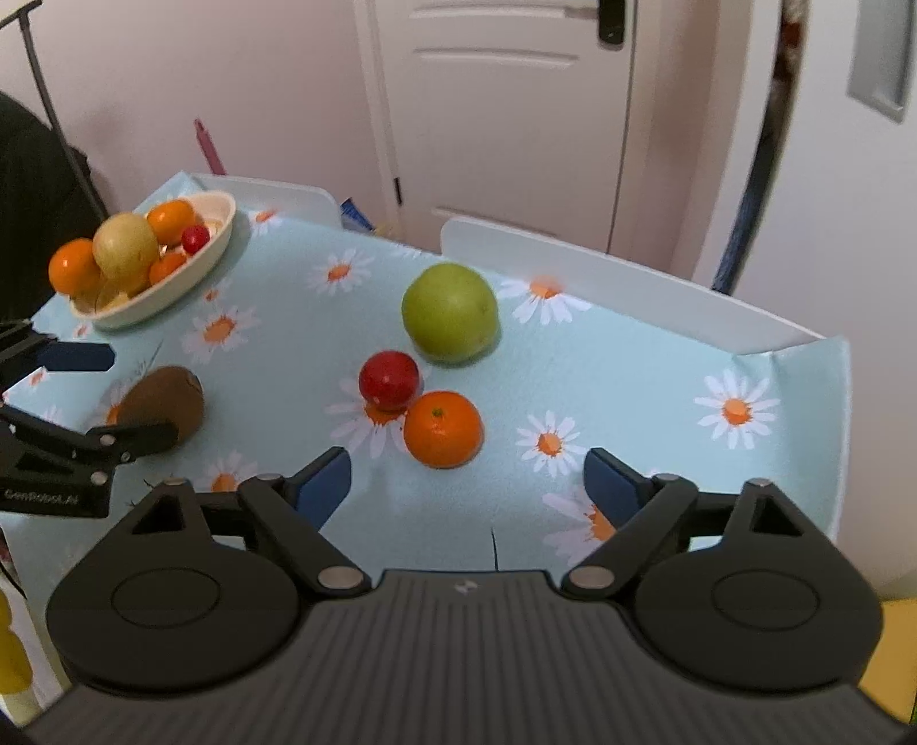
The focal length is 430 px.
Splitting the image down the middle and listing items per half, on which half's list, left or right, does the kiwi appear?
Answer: left
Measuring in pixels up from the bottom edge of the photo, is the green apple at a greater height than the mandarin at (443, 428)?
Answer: yes
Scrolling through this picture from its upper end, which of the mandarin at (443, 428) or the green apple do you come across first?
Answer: the green apple
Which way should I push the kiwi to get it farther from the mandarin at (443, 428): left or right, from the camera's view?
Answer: left
